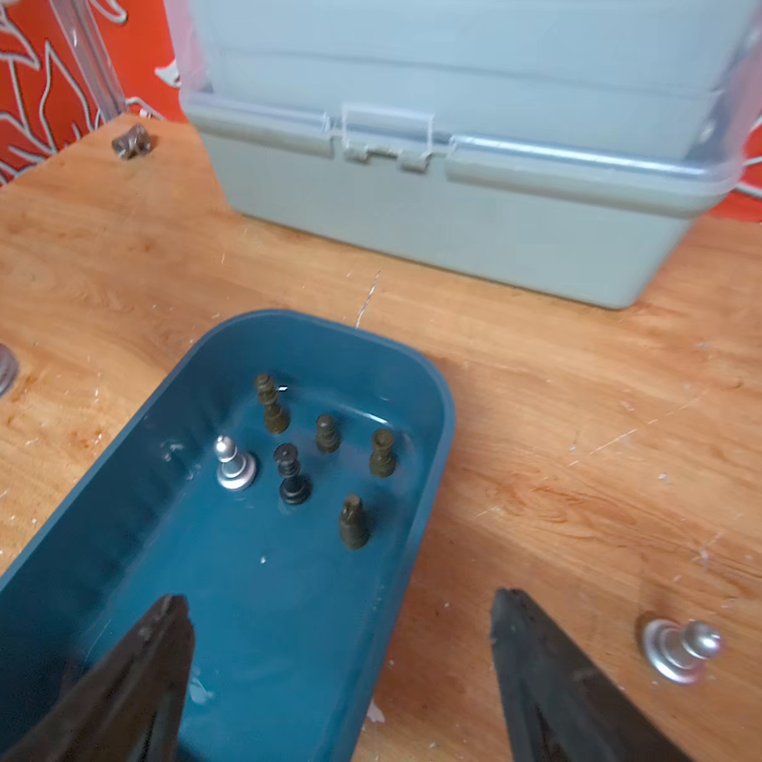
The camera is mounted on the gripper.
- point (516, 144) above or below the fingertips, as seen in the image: above
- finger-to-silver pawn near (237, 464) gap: 18.8 cm
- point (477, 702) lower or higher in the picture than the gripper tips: lower
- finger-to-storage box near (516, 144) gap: 29.0 cm
